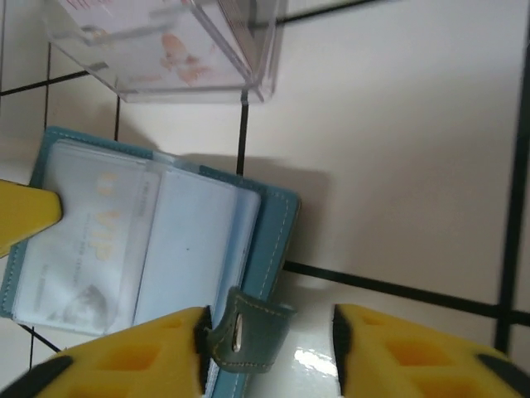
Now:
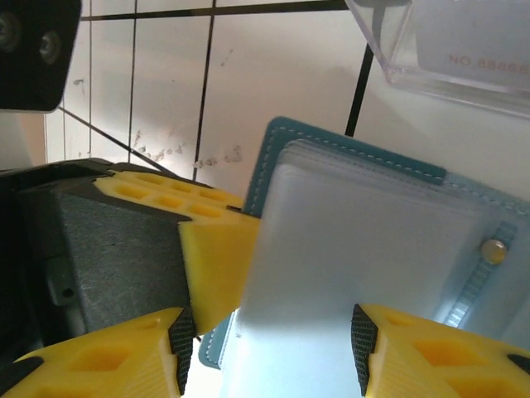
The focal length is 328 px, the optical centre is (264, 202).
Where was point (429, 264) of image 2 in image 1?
[132, 183]
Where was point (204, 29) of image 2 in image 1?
[43, 93]
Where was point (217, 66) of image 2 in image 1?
[51, 115]
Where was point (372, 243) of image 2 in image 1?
[98, 175]
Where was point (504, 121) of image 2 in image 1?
[166, 108]
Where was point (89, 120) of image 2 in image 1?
out of view
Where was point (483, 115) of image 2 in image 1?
[160, 108]
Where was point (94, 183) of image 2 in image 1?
out of view
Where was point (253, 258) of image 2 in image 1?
[33, 199]
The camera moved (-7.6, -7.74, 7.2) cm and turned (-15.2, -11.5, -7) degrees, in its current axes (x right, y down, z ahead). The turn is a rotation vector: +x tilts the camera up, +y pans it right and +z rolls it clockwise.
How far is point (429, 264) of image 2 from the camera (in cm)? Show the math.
In image 1: (132, 183)
Lens distortion: small
Corrected for the turn = (132, 183) rotated by (15.2, 11.5, 7) degrees = (207, 84)
Disparity in x = 207 − 429 = -222 px
Pixels from centre = 207 − 264 = -57 px
Depth = (focal length × move right − pixels from centre × move ahead) / disparity = (328 × (-7.6) − (-57) × 7.2) / (-222) = (-2492.8 − (-410.4)) / (-222) = -2082.4 / (-222) = 9.4 cm
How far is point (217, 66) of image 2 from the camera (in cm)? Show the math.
In image 1: (51, 115)
Lens distortion: small
Corrected for the turn = (51, 115) rotated by (15.2, 11.5, 7) degrees = (133, 4)
Disparity in x = 133 − 217 = -84 px
Pixels from centre = 133 − 264 = -131 px
Depth = (focal length × move right − pixels from centre × move ahead) / disparity = (328 × (-7.6) − (-131) × 7.2) / (-84) = (-2492.8 − (-943.2)) / (-84) = -1549.6 / (-84) = 18.4 cm
